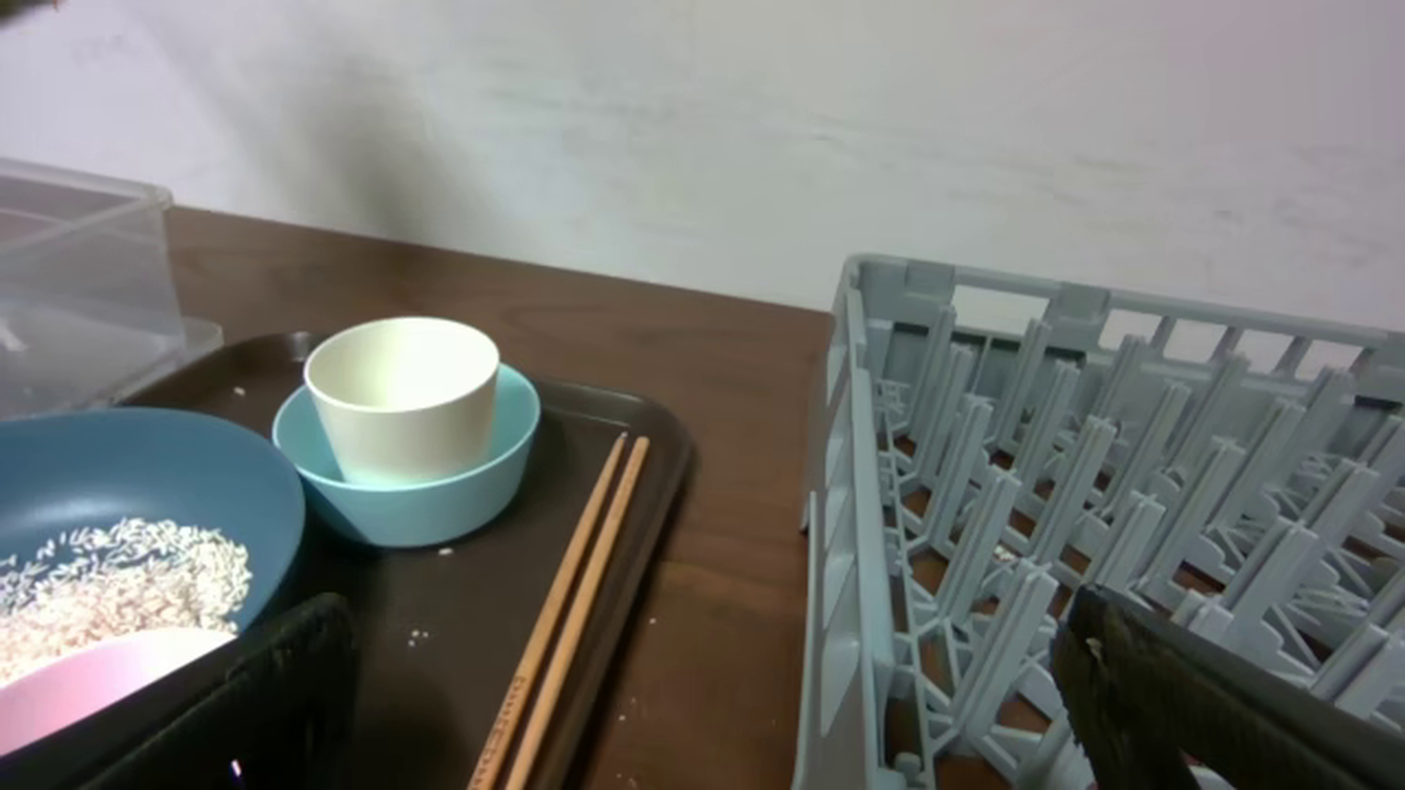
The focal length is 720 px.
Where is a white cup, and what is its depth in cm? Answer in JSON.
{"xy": [402, 374], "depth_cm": 33.3}
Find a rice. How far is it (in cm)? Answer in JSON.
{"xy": [148, 573], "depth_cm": 28.8}
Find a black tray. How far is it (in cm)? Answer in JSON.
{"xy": [466, 595], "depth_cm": 30.5}
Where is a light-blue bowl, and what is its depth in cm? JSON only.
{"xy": [426, 514], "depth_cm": 31.3}
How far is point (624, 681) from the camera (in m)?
0.28
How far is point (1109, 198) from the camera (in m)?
0.53
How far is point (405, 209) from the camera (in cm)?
64.4
